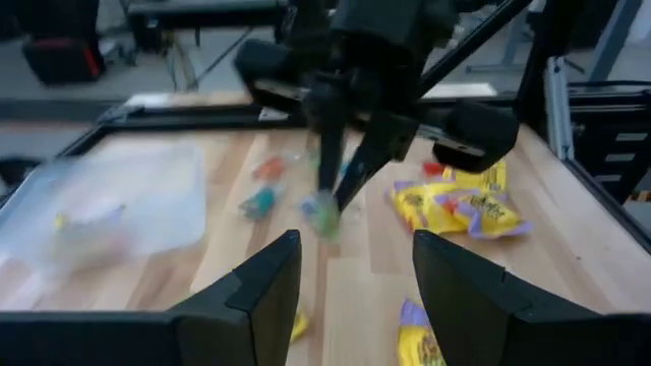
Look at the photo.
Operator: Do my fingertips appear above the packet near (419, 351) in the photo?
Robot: yes
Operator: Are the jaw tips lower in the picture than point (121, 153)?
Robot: yes
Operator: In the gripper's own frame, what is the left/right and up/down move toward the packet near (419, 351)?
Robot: right by 5.8 cm, down by 14.4 cm
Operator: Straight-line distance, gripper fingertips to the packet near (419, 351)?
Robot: 18.0 cm
